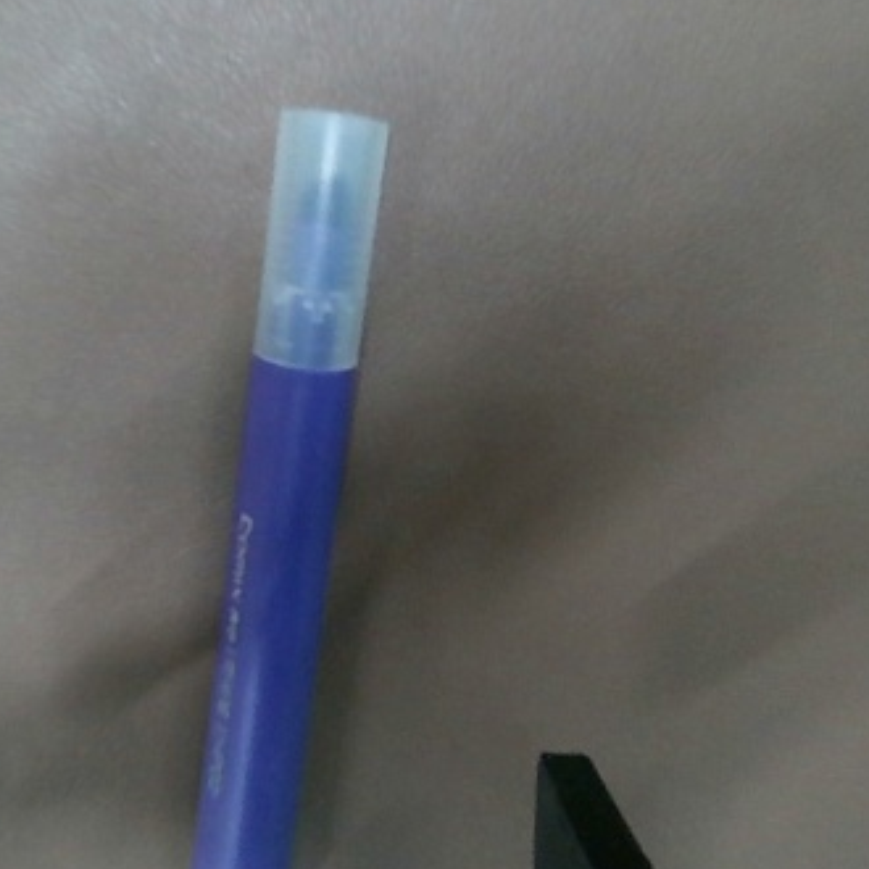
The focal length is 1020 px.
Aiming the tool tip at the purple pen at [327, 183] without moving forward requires 0.5 inches to the right and 3.6 inches up.
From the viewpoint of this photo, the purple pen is 5.5 inches away.
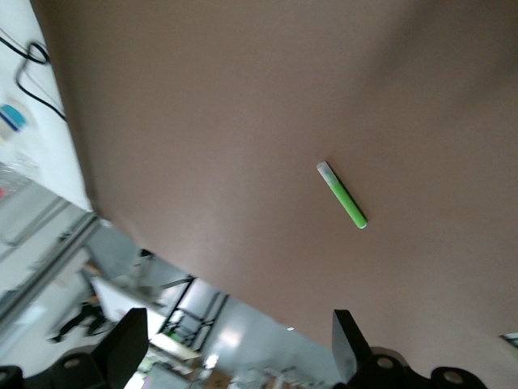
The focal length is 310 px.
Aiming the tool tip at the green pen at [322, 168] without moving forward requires 3.7 inches to the right and 3.1 inches up.
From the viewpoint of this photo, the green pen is 16.9 inches away.
